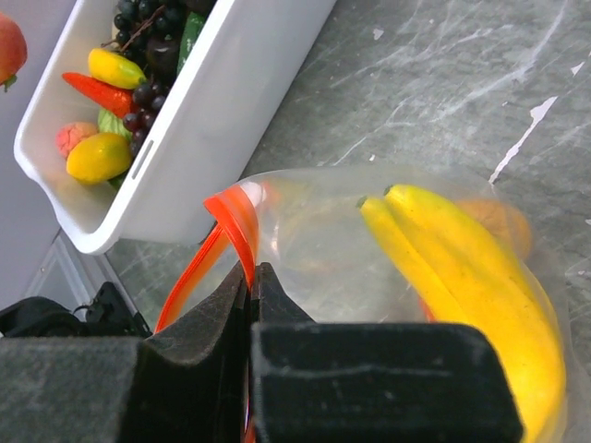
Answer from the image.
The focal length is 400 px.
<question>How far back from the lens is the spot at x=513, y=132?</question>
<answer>About 0.324 metres.</answer>
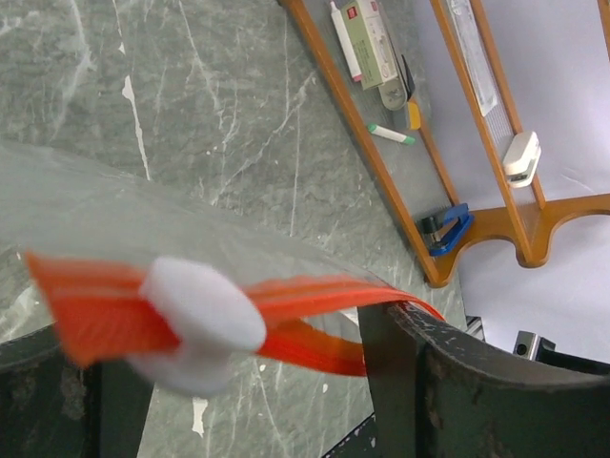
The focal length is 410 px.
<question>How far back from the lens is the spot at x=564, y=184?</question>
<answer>About 0.721 metres.</answer>
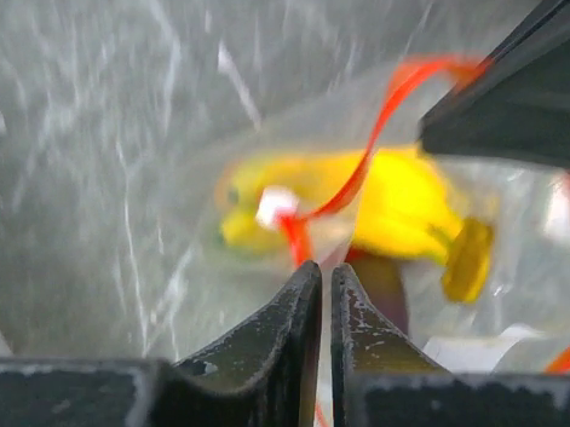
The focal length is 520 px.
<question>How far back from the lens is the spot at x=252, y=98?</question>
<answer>About 0.443 metres.</answer>
